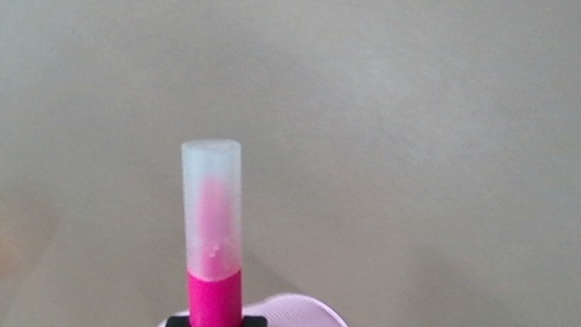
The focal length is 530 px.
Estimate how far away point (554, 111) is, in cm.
25.9
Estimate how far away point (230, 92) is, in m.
0.355
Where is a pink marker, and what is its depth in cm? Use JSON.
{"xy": [211, 162], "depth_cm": 13.2}
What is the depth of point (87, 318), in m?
0.402
